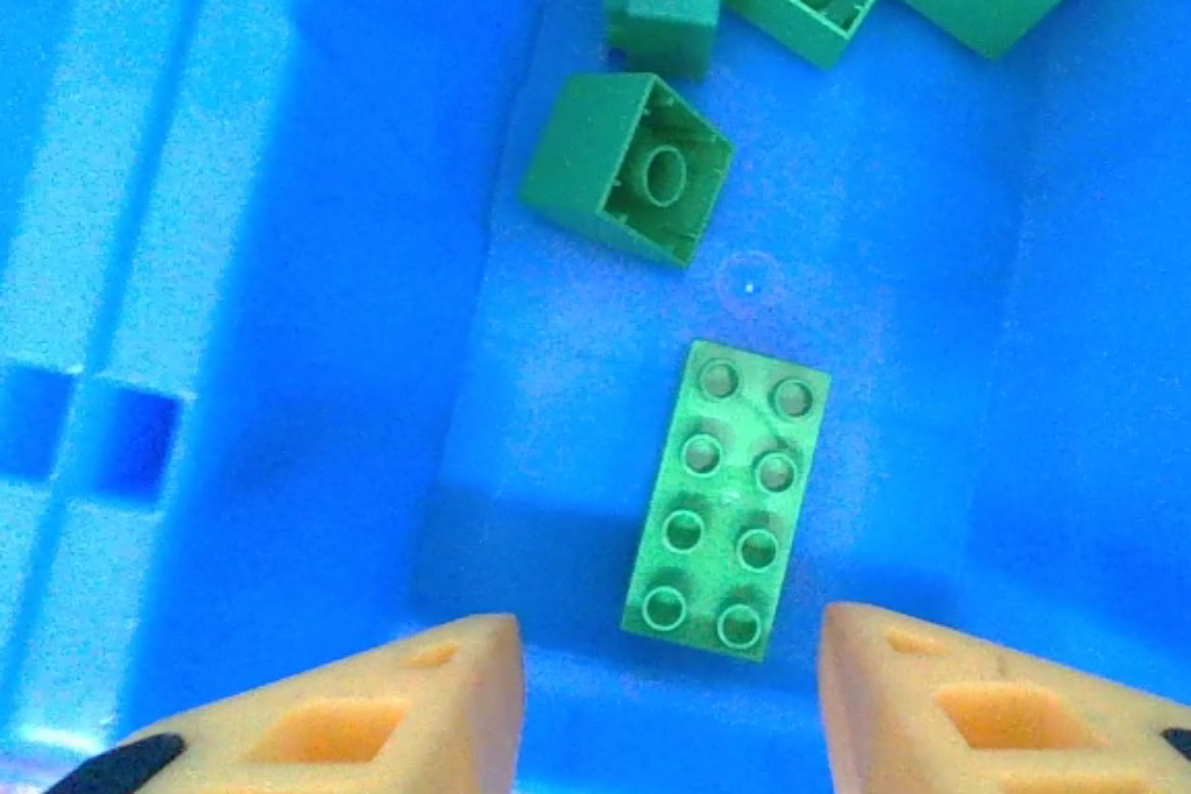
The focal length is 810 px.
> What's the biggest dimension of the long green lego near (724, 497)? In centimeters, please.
6.3
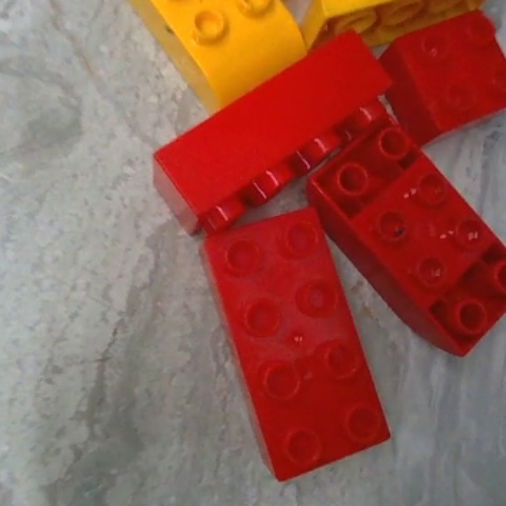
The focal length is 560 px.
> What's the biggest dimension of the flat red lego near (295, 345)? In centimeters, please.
6.3
